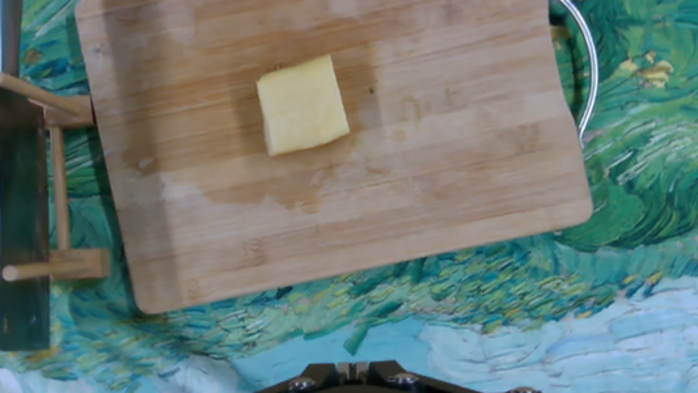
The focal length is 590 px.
Can you tell how far pixel (161,359) is from the camera? Answer: 447 mm
Could you estimate how far pixel (584,177) is from the camera? Answer: 423 mm
Give me the range from the camera to pixel (554,305). Answer: 436 mm
Tell me if pixel (147,370) is nearer to the camera than 280 mm. Answer yes or no. Answer: No
how far away is pixel (441,190) from the camera in this shot Answer: 427 mm
What's the range from the camera to pixel (479,102)? Answer: 428 mm
